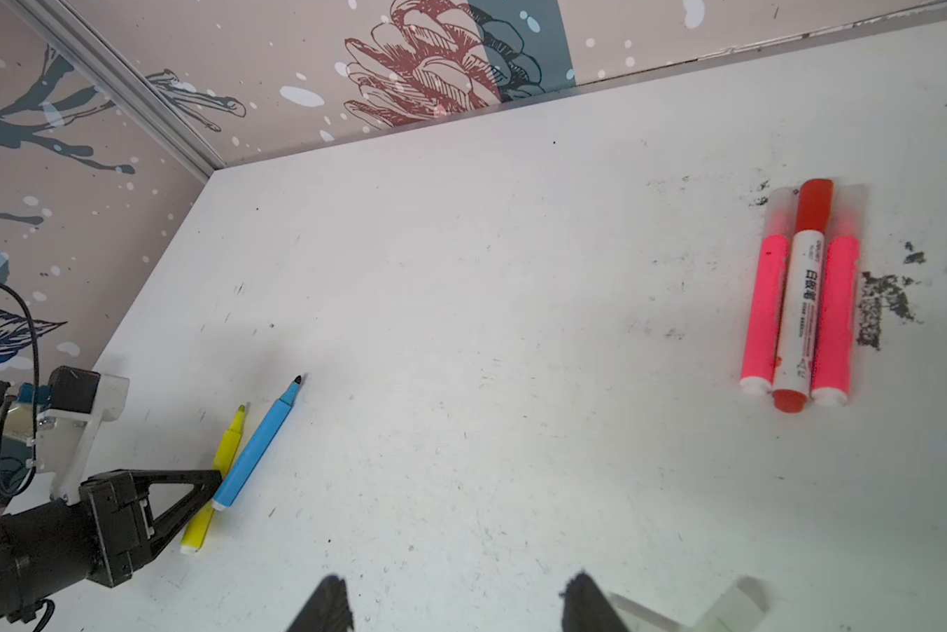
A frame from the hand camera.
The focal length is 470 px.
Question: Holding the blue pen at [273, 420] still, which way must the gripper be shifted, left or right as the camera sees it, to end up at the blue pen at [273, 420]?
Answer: left

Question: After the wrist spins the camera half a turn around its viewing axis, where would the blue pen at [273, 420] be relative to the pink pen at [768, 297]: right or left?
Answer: right

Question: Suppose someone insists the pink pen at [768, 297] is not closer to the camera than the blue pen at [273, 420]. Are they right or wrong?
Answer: wrong

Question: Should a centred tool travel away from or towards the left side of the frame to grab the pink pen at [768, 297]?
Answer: away from

